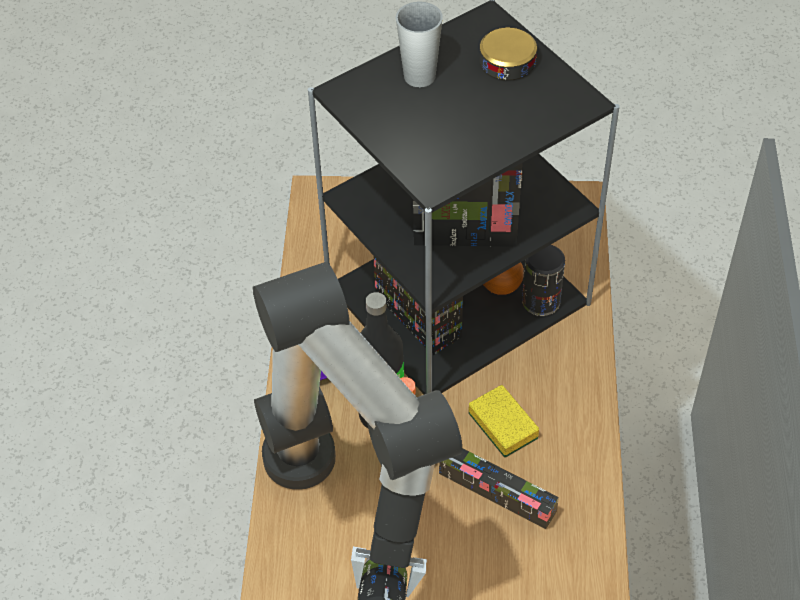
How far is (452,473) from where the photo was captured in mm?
2208

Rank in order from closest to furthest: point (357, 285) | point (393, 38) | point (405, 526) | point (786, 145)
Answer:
point (405, 526), point (357, 285), point (786, 145), point (393, 38)

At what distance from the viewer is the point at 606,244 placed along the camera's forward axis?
251.9cm

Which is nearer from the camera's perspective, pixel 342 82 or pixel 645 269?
pixel 342 82

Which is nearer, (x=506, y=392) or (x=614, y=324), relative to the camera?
(x=506, y=392)

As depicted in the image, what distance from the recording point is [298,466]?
220.7 centimetres

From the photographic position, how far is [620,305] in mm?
3435

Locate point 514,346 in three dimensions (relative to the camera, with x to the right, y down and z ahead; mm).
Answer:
(193, 79, 2375)

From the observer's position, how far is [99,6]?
4153 mm

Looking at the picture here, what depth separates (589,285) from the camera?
2.39m

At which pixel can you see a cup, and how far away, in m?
[419, 41], 2.011 m

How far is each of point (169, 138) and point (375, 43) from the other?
0.67 meters

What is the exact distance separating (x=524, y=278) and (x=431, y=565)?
1.716 ft

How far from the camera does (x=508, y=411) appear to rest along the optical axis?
226.9cm

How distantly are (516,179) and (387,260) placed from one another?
0.822 ft

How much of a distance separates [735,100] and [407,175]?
2.12m

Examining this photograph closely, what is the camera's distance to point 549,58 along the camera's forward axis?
6.978 ft

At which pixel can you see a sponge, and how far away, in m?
(503, 421), 2.257 m

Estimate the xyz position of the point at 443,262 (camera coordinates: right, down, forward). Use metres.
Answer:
(0.068, -0.058, 2.187)
